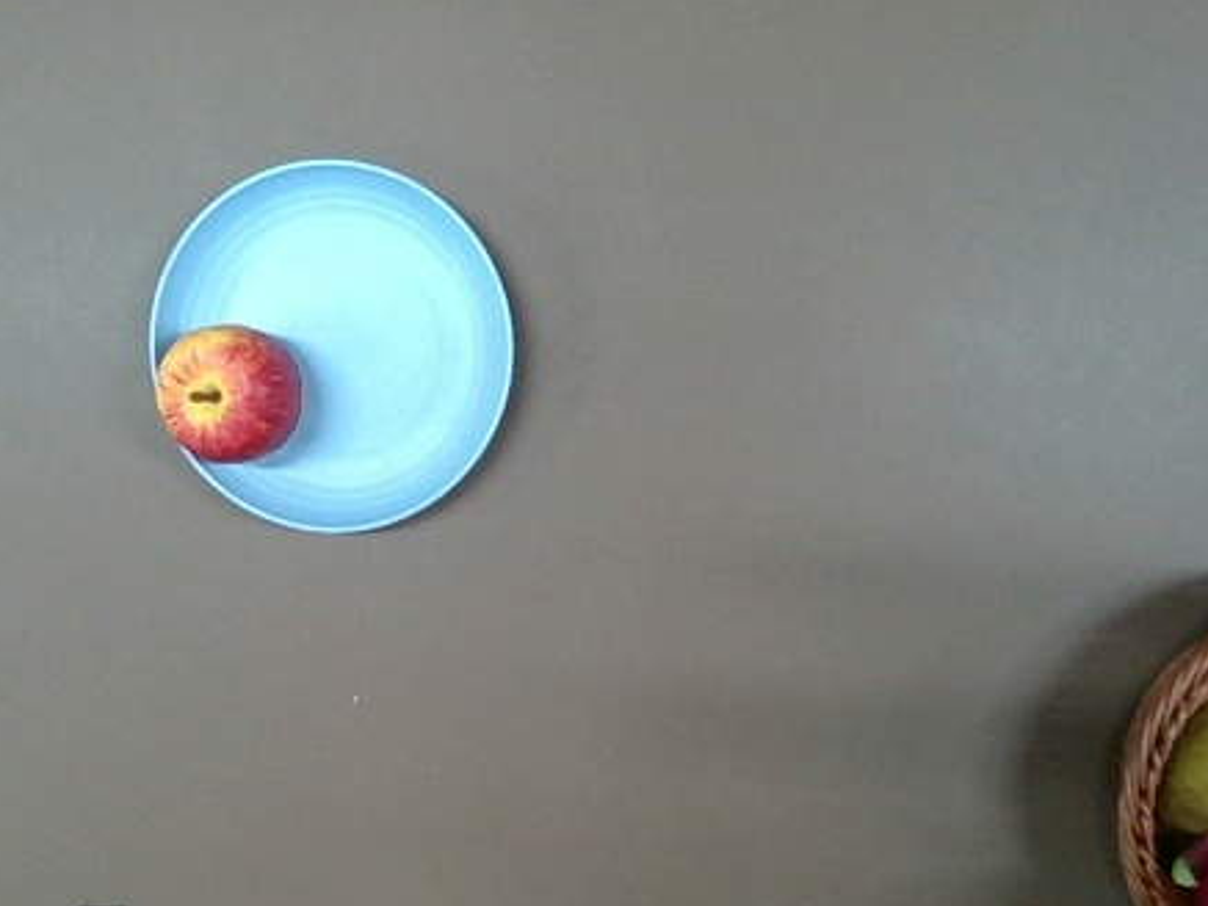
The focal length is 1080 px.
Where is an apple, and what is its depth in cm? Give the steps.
Pixel: (228, 396)
Edges: (158, 394), (302, 394)
Apparent size = 302 − 158 = 144 px
Real size ≈ 7.4 cm
Distance from the camera = focal length × real size ÷ apparent size = 1080 × 7.4 ÷ 144 = 55.5 cm
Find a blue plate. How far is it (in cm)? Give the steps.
Pixel: (393, 316)
Edges: (249, 179), (416, 513)
Apparent size = √((416 − 249)² + (513 − 179)²) = 373 px
Real size ≈ 20.1 cm
Distance from the camera = focal length × real size ÷ apparent size = 1080 × 20.1 ÷ 373 = 58.2 cm
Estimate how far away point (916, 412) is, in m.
0.594
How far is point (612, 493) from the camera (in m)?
0.607
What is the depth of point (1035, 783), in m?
0.624
